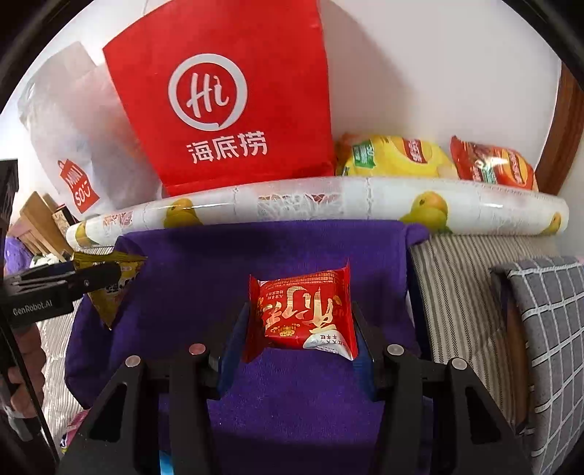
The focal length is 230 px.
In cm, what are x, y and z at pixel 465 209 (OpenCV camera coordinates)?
(16.4, -3.8, 17.2)

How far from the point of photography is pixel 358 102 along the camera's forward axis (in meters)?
0.25

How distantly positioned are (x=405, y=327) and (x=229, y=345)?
12.7 cm

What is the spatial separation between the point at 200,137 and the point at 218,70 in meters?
0.08

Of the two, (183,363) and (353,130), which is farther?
(353,130)

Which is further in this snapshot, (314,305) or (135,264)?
(135,264)

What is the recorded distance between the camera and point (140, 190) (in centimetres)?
25.8

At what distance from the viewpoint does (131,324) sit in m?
0.18

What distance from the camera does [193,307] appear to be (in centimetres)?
19.2

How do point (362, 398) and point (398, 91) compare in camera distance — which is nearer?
point (362, 398)

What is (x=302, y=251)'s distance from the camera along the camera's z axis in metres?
0.20

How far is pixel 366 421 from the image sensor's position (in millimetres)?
114

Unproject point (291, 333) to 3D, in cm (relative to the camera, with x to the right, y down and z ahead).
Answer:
(-0.3, 3.7, 9.4)

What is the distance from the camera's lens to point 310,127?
187 millimetres

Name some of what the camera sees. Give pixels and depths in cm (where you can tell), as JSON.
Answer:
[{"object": "grey checked cloth", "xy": [548, 329]}, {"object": "red snack packet", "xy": [301, 314], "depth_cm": 10.0}, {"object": "yellow chip bag", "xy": [394, 157], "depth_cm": 23.1}, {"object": "orange chip bag", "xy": [493, 164]}, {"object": "red paper bag", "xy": [233, 99], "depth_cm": 16.5}]

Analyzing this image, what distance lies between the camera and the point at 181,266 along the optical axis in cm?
22.1

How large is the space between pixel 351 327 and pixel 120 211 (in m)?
0.31

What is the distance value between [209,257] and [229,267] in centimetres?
2.8
